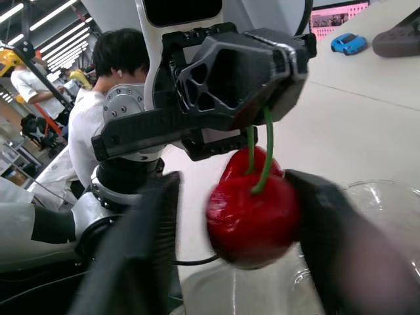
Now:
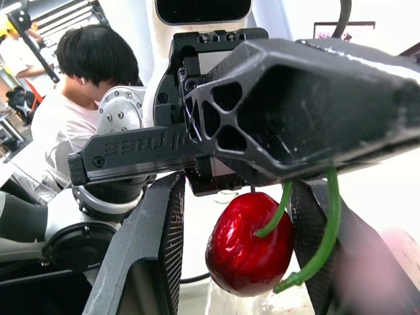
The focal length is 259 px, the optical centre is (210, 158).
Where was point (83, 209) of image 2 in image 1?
[105, 204]
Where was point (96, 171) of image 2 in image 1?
[113, 148]
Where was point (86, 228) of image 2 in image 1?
[111, 221]
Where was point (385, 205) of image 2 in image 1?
[389, 169]
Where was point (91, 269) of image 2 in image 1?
hidden
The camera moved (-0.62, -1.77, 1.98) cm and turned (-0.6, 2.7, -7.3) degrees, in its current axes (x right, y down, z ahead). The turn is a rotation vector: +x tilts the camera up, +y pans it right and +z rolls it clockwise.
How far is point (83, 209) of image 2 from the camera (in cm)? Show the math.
In image 1: (105, 204)
Lens distortion: small
With the camera's turn undone = (105, 204) rotated by (0.6, -2.7, 7.3) degrees = (86, 187)
Parallax in y = 187 - 209 = -22 px
Pixels from centre = 187 - 158 = 29 px
Depth = (focal length × move down - pixels from centre × move ahead) / parallax = (259 × (-1.77) - 29 × 1.98) / (-22) = (-458.43 - 57.42) / (-22) = -515.85 / (-22) = 23.4 cm
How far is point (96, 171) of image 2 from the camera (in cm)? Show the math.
In image 1: (113, 148)
Lens distortion: small
With the camera's turn undone = (113, 148) rotated by (0.6, -2.7, 7.3) degrees = (101, 132)
Parallax in y = 132 - 171 = -39 px
Pixels from centre = 132 - 158 = -26 px
Depth = (focal length × move down - pixels from centre × move ahead) / parallax = (259 × (-1.77) - (-26) × 1.98) / (-39) = (-458.43 - (-51.48)) / (-39) = -406.95 / (-39) = 10.4 cm
